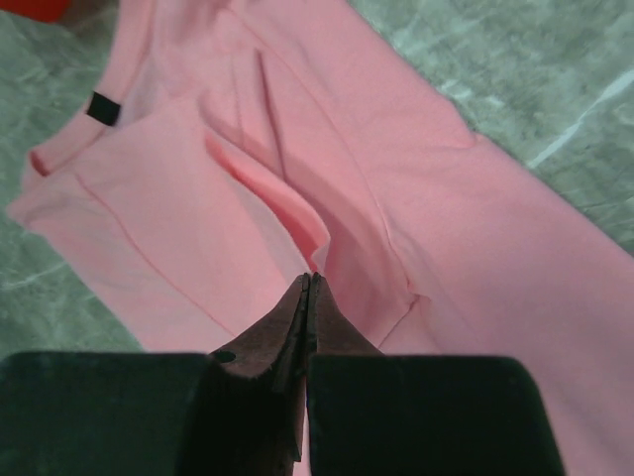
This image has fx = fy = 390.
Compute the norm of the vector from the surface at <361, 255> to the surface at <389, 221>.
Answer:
approximately 2.3 centimetres
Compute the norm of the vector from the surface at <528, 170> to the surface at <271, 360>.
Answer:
approximately 15.9 centimetres
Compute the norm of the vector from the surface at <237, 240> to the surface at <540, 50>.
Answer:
approximately 17.8 centimetres
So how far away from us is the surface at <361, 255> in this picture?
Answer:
approximately 20.3 centimetres
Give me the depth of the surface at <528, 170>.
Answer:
approximately 17.9 centimetres
